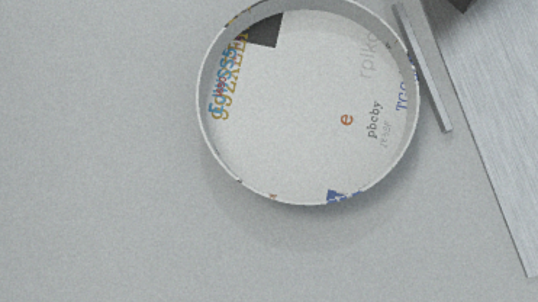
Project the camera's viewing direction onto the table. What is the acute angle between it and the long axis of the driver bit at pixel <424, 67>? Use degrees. 15°
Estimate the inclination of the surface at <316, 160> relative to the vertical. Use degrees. 90°
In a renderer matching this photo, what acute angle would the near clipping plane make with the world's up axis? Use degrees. 75°
